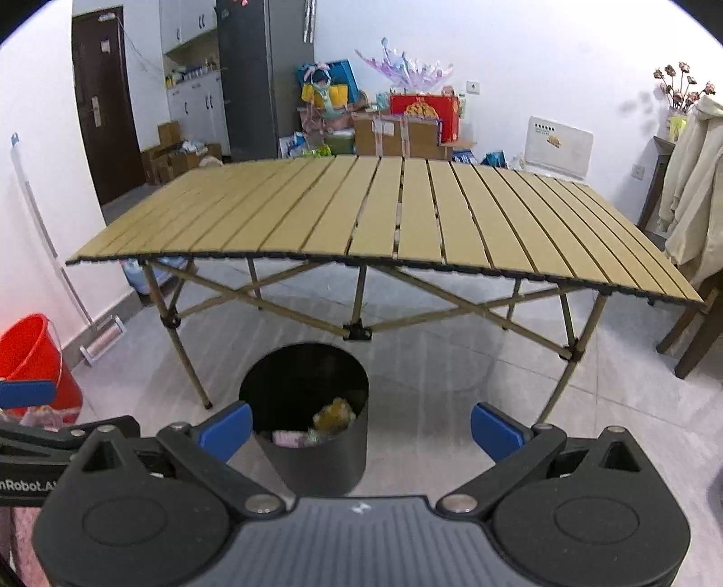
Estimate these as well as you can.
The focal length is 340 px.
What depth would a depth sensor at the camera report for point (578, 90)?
4.4 feet
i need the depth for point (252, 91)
6.1 feet
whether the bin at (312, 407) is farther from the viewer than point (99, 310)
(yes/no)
no
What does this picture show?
A slatted tan folding table stands in a tiled room with a black bin beneath it, a red bucket to the left, boxes and bags behind it, and black robot gripper parts with blue pads in the foreground.
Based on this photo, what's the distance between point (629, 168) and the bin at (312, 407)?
7.5 feet
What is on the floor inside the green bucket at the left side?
The bucket is red, not green.
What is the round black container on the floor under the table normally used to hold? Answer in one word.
Trash
